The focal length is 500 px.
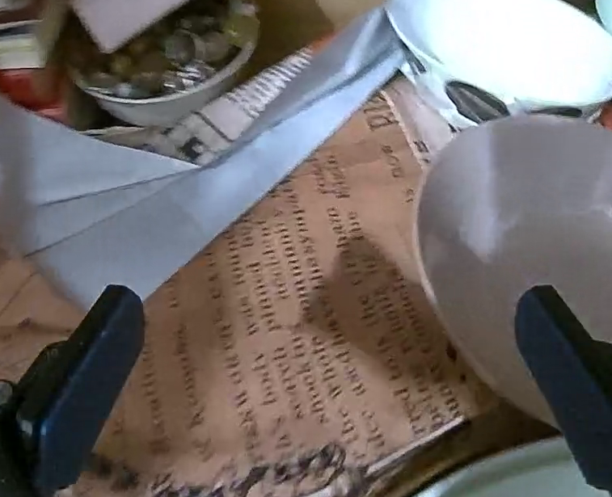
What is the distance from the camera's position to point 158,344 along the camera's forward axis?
0.201 m

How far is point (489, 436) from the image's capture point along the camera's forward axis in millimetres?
177

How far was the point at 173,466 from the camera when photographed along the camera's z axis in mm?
174

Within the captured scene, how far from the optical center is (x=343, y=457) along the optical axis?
17.6 cm

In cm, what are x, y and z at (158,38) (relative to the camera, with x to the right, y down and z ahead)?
(-7.7, -10.4, 22.8)

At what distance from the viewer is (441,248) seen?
17.7 cm

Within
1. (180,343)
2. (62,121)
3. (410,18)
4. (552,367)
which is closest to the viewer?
(552,367)

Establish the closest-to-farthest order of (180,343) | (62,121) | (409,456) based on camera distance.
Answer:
(409,456) → (180,343) → (62,121)

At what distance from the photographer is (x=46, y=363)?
0.264 feet

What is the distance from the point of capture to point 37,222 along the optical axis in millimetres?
212

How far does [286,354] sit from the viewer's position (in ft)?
0.660

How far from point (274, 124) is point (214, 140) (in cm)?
3.4

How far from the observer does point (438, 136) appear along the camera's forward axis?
0.260 m

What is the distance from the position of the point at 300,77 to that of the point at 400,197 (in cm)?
8.0

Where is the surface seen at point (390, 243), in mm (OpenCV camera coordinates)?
(39, -2, 227)

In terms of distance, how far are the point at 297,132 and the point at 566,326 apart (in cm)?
19.1

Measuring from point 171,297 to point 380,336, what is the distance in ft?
0.296

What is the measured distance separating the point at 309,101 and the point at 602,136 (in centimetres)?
15.4

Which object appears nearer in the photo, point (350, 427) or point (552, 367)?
point (552, 367)

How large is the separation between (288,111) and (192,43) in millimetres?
62

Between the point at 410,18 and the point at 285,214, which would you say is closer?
the point at 285,214

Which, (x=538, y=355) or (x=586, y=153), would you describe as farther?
(x=586, y=153)

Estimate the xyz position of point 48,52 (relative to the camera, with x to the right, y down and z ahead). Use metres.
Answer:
(-0.124, -0.087, 0.200)
